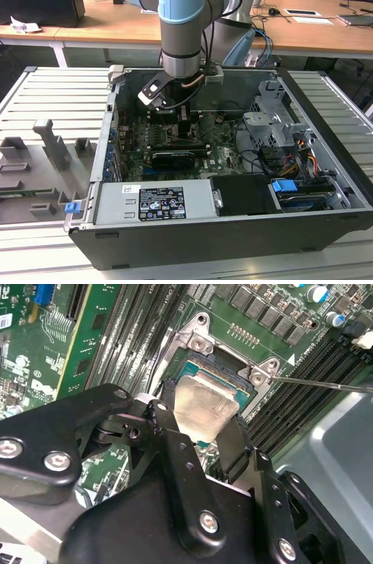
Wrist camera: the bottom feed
(1) Measure the straight-line distance from pixel column 257, row 415 to the cpu at pixel column 204, row 406. A rough figure will do. Reply in plain English.
Solution: The distance from pixel column 257, row 415 to the cpu at pixel column 204, row 406 is 2 inches.
(2) From this vantage point, how far off is pixel column 256, row 458? A rough figure will do. Reply in plain English.
Solution: Pixel column 256, row 458 has a depth from the camera of 5 inches.
(3) How far does pixel column 206, row 295 lie from the point of view of this shot? A rough figure will do. Reply in plain English.
Solution: Measured from the camera, pixel column 206, row 295 is 5 inches away.
(4) How far from the camera would you say the cpu at pixel column 204, row 406 is? A rough figure will do. Reply in plain English.
Solution: The depth of the cpu at pixel column 204, row 406 is 6 inches.
(5) Guess how far pixel column 298, row 553 is from the lens. A rough figure will do. Reply in plain English.
Solution: Pixel column 298, row 553 appears at a camera distance of 3 inches.
